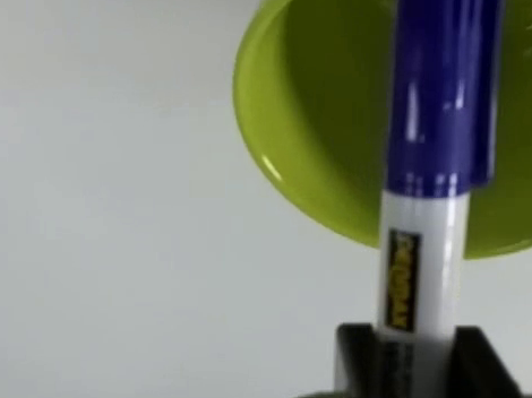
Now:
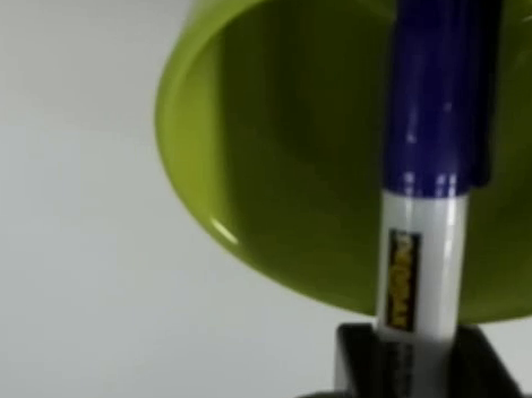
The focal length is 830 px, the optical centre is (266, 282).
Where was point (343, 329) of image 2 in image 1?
on the gripper
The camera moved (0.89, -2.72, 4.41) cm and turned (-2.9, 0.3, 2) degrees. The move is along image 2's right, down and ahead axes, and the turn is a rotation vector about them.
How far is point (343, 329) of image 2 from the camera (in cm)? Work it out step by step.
Match in image 1: it moves with the camera, so can't triangulate
Depth by eye: about 16.5 cm
